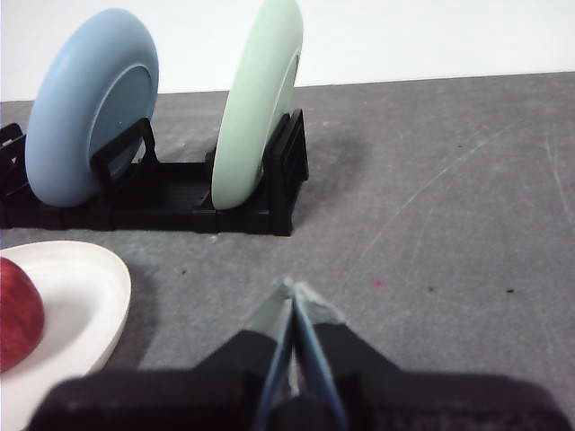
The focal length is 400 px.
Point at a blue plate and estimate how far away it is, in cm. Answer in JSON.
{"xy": [91, 108], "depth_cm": 32.7}
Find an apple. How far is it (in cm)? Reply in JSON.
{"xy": [16, 326], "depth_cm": 25.3}
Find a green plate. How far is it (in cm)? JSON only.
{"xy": [256, 111], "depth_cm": 28.3}
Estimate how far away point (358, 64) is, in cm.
71.8
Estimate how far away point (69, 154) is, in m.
0.333
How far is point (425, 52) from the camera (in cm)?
69.1
